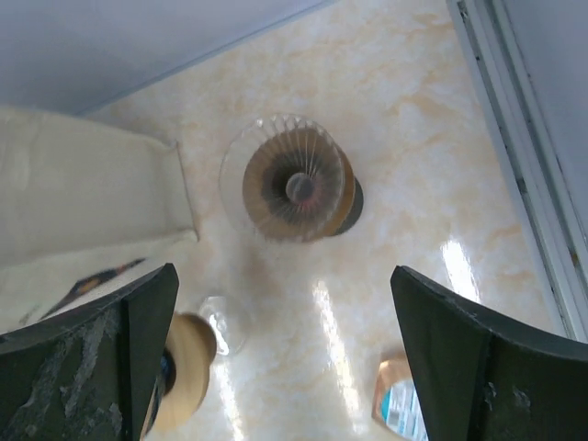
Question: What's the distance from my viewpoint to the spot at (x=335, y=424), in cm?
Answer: 44.4 cm

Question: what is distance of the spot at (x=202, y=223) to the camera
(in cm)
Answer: 49.6 cm

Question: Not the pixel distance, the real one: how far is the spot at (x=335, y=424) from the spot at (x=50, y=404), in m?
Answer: 0.443 m

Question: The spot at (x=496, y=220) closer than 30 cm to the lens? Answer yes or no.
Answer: no

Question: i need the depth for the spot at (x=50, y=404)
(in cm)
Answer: 7.0 cm

